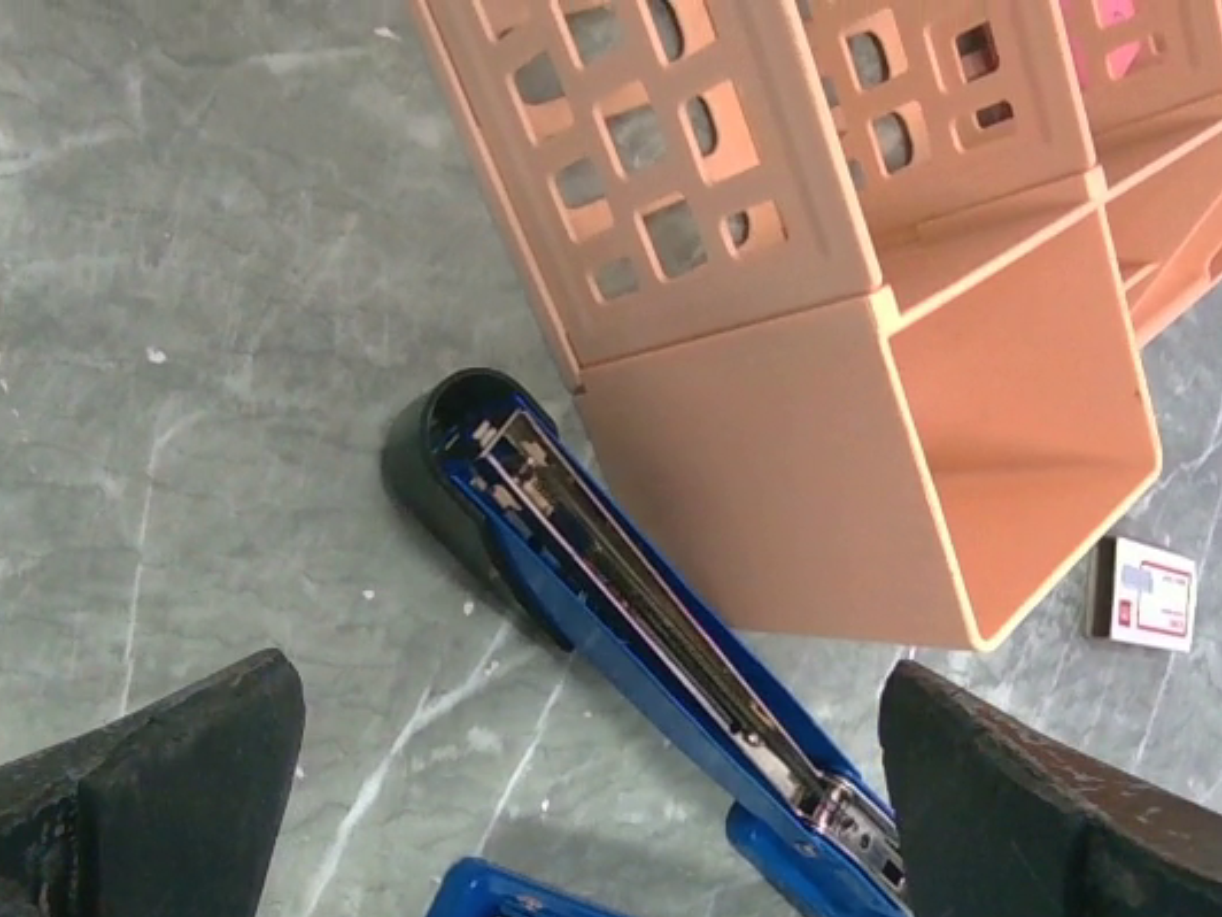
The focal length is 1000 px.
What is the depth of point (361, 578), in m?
0.200
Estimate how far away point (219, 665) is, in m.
0.183
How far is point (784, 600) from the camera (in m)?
0.213
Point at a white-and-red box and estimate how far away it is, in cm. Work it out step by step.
Position in the image: (1147, 575)
Edge pixels: (1137, 644), (1149, 546)
Span in the image = √((1149 - 1137)² + (644 - 546)²) = 99 px
Physical span ≈ 3.9 cm
Depth = focal length × physical span / span in the image = 1000 × 3.9 / 99 = 39.4 cm
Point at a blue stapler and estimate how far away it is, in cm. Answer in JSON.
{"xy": [483, 472], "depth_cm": 18.8}
